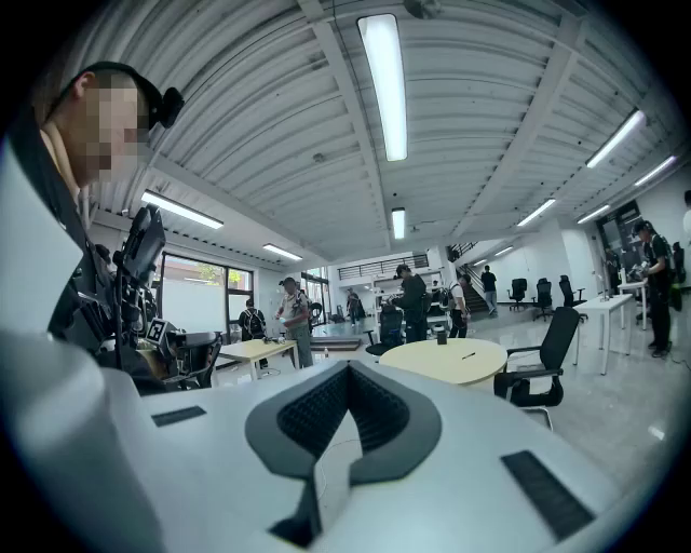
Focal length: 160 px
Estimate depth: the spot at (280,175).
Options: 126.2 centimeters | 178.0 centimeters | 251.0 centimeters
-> 178.0 centimeters
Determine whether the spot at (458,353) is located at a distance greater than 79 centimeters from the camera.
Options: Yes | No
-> Yes
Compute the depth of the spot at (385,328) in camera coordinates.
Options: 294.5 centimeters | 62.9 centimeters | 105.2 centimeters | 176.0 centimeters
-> 294.5 centimeters
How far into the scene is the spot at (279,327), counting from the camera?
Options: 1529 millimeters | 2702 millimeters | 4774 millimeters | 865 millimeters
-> 4774 millimeters
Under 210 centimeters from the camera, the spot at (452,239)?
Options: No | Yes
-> No
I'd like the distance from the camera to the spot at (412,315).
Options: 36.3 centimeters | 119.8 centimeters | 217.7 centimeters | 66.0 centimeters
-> 217.7 centimeters
